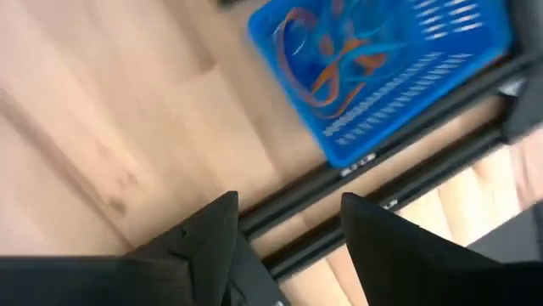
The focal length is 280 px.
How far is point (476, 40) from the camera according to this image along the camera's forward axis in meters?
0.203

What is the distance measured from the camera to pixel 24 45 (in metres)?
0.182

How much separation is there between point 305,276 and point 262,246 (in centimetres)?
5.7

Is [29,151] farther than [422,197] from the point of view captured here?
No

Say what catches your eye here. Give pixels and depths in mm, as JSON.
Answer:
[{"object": "blue basket", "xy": [441, 72], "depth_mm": 210}]

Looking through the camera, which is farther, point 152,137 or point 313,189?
point 313,189

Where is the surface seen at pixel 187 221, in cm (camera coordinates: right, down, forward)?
(-2.3, 1.8, 7.6)

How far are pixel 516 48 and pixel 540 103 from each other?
0.058 m

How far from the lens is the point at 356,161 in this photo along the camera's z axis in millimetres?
239

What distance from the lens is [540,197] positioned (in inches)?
12.71

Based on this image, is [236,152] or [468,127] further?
[468,127]

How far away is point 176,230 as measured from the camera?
70 mm

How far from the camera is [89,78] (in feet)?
0.638

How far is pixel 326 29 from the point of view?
0.214 m

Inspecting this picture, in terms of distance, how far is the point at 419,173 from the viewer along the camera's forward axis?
0.258 meters

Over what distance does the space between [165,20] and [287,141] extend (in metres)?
0.131

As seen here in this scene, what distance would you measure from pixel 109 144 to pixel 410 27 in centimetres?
25.8

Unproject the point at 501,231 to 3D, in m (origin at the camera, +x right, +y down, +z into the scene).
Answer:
(0.278, 0.092, 0.327)
